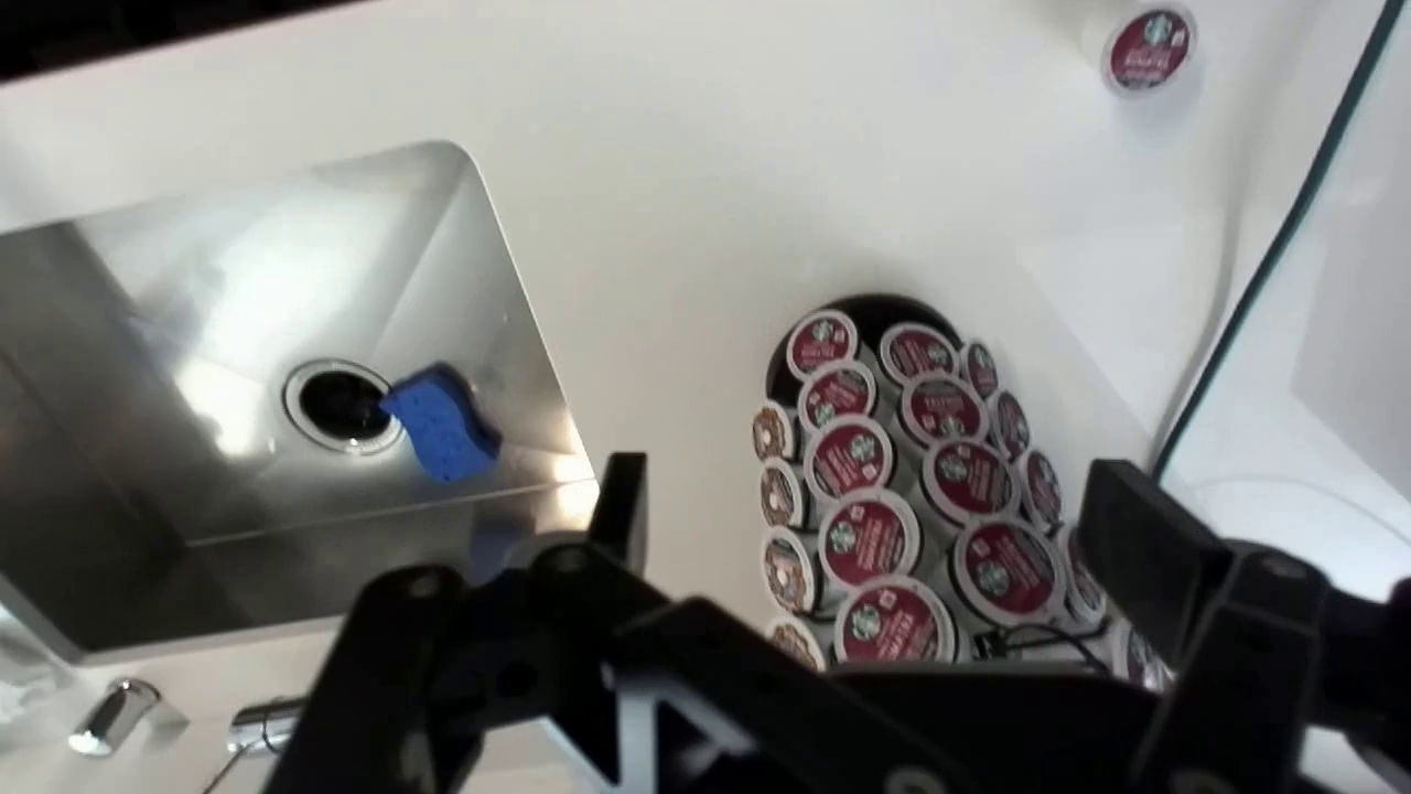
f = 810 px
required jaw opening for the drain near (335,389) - 4.3 in
